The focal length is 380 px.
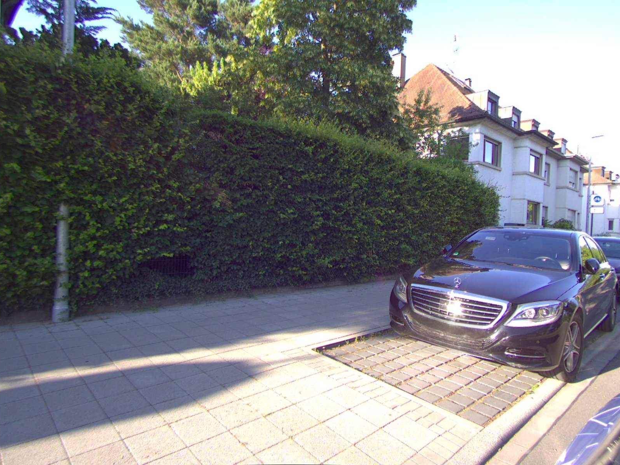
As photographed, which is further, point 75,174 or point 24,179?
point 75,174

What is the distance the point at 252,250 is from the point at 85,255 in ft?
8.43

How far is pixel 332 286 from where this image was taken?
7.95 meters

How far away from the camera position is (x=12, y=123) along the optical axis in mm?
4025

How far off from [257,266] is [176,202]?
1839 millimetres

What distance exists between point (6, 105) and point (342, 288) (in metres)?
5.94

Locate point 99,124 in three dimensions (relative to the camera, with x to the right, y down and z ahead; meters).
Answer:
(-2.60, -1.28, 4.62)

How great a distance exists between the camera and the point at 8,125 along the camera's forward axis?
4.01 meters

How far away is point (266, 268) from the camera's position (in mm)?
6822

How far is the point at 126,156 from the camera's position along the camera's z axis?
489 centimetres

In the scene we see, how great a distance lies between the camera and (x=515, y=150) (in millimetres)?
23486

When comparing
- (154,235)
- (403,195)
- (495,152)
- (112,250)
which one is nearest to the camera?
(112,250)

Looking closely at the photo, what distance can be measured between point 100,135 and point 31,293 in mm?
2005

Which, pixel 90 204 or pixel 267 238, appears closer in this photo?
pixel 90 204

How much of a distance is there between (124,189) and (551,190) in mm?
31046

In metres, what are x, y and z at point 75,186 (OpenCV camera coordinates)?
(-2.86, -0.54, 4.57)

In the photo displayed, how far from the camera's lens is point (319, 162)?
23.4ft

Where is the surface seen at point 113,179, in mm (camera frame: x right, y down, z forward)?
(-2551, -662, 4871)

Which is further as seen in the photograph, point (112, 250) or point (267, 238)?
point (267, 238)

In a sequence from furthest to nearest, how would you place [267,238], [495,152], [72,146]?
1. [495,152]
2. [267,238]
3. [72,146]

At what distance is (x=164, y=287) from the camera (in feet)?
18.4

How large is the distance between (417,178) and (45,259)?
7759 mm

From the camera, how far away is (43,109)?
428cm
